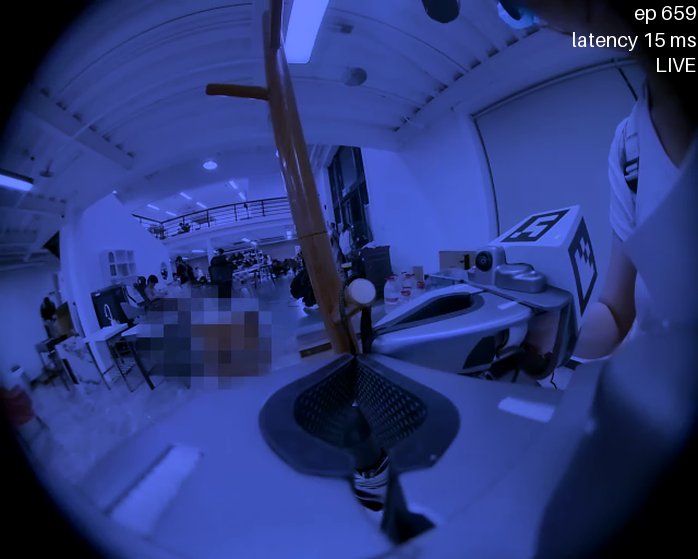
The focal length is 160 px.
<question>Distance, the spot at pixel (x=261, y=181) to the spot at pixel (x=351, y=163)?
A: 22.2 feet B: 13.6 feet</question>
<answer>B</answer>
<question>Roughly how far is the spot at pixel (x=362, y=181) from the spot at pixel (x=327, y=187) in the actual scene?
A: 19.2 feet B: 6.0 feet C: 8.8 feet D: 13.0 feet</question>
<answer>C</answer>
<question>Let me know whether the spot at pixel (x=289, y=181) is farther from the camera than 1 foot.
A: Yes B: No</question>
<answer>B</answer>
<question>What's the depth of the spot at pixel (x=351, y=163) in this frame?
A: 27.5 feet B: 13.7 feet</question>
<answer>B</answer>
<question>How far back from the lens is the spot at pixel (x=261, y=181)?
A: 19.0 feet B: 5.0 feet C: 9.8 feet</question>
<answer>A</answer>
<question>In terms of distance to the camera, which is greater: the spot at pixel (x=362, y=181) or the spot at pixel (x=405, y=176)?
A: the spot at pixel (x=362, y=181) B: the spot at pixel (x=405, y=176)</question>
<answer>A</answer>
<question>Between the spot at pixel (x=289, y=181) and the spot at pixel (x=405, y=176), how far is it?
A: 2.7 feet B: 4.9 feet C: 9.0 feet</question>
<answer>C</answer>
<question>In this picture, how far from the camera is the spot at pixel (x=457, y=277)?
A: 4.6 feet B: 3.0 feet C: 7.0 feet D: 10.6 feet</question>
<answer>A</answer>
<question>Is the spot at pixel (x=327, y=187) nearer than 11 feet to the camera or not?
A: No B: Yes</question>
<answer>A</answer>
